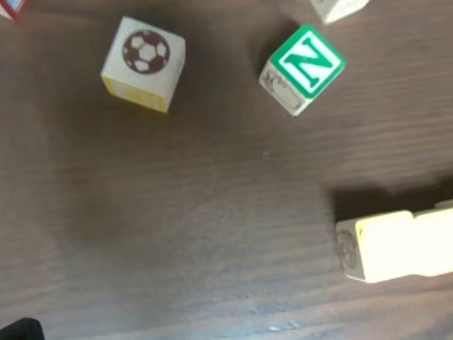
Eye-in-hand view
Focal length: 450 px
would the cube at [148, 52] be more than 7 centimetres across no
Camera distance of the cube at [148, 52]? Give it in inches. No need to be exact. Roughly 8 inches from the viewpoint.
